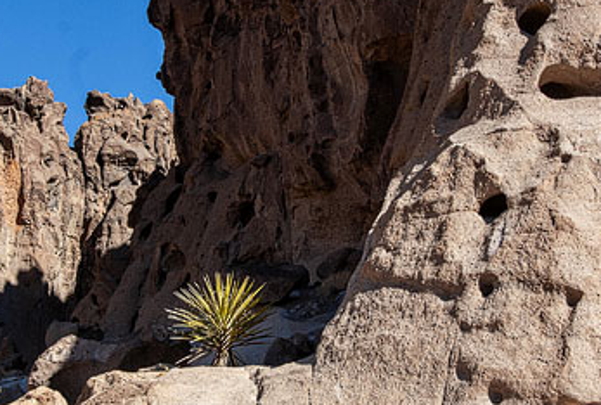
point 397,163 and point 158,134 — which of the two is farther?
point 158,134

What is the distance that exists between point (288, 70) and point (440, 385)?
1376 cm

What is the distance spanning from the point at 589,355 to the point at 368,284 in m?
2.52

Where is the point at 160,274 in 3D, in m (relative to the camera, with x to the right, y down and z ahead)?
(-2.97, 1.53, 25.14)

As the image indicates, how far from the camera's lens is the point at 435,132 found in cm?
1256

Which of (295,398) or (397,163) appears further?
(397,163)

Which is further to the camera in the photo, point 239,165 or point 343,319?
point 239,165

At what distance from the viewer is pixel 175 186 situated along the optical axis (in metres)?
28.1

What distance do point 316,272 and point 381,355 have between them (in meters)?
8.73

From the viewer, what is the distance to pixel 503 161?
1124 cm

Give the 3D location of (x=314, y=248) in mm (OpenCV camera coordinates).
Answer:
(243, 793, 20308)

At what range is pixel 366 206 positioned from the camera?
20.0 metres

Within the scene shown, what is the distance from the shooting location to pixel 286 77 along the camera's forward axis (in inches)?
906

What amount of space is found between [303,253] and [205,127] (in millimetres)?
6917

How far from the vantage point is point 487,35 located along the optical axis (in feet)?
41.1

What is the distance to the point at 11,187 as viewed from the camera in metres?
41.0

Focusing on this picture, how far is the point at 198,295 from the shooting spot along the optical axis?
45.8 feet

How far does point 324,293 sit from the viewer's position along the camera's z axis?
17.6 m

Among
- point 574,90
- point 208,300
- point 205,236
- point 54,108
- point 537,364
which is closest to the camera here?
point 537,364

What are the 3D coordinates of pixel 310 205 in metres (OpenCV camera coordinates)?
(0.19, 0.05, 20.85)

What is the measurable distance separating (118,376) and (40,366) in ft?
28.9

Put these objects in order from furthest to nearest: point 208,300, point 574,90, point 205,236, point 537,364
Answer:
point 205,236 → point 208,300 → point 574,90 → point 537,364

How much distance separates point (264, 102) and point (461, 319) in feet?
47.3
